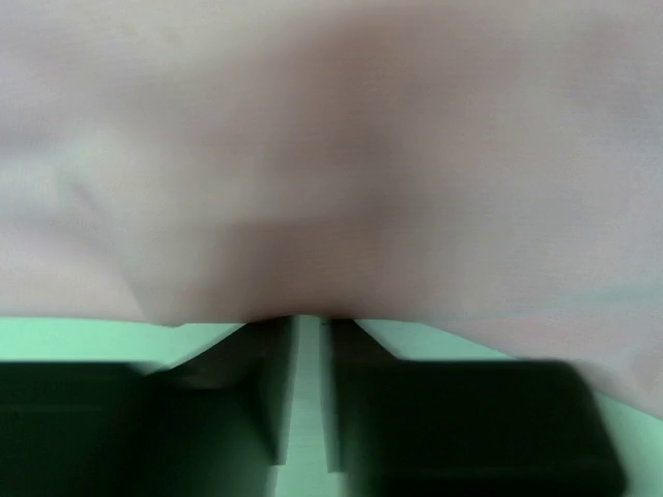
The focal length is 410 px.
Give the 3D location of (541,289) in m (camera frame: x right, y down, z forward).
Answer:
(0.066, 0.011, 0.122)

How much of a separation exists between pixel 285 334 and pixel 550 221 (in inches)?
3.23

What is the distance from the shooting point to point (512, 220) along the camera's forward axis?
0.383 ft

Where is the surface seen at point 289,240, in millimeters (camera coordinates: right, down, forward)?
(-10, -3, 121)

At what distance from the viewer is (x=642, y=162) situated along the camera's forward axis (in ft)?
0.35

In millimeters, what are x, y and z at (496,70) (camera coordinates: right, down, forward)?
(44, -46, 102)

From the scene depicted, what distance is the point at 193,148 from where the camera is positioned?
11.1 centimetres

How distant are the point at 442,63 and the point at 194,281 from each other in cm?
9.5

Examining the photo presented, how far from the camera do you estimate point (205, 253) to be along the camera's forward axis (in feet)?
0.40

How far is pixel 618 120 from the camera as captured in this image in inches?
4.10

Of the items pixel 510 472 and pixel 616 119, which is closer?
pixel 510 472

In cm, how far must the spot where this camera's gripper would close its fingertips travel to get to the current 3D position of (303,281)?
2.3

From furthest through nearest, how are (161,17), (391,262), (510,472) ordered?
1. (391,262)
2. (161,17)
3. (510,472)

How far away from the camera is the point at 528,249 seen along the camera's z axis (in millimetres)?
119

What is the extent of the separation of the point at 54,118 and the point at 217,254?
5.7 cm

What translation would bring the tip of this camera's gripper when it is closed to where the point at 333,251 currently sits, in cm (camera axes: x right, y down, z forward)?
(0.8, -1.7, -2.7)

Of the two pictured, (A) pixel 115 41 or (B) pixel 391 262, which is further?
(B) pixel 391 262

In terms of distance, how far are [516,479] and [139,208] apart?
113 mm

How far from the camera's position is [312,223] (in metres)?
0.12

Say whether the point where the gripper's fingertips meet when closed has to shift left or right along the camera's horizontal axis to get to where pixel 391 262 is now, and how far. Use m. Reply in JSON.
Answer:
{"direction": "right", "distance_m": 0.026}

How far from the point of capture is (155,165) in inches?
4.44

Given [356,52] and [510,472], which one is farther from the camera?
[356,52]

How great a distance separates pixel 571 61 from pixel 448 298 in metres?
0.07

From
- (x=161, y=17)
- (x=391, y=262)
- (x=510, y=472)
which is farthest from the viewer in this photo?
(x=391, y=262)

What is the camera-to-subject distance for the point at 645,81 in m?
0.10

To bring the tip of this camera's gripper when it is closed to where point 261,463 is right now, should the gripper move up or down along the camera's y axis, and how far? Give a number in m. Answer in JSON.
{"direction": "down", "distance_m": 0.024}

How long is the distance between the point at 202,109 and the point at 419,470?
0.335ft
